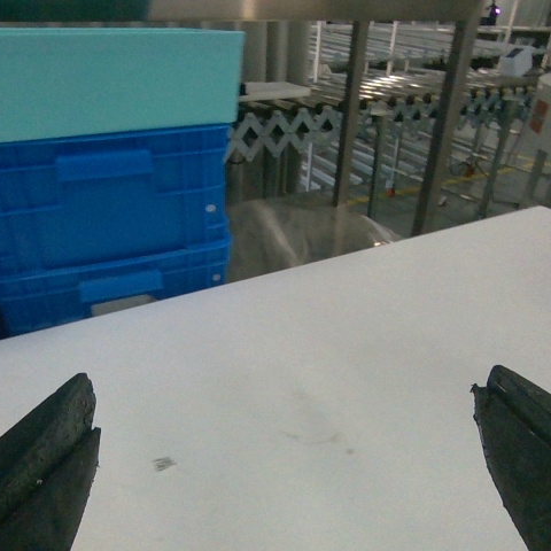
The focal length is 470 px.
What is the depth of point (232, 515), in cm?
34.8
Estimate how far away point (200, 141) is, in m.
0.568
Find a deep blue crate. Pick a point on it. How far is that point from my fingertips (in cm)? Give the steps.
Where the fingertips would meet: pixel (290, 391), depth ≈ 10.0 cm
Deep blue crate: pixel (69, 201), depth ≈ 53.7 cm
Forward = object depth - fingertip depth = 53.7 - 10.0 = 43.7 cm
Right of the fingertips ≈ -21.7 cm
Down from the fingertips ≈ -12.1 cm
Total distance = √(forward² + right² + down²) = √(43.7² + (-21.7)² + (-12.1)²) = 50.3 cm
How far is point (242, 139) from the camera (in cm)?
162.3
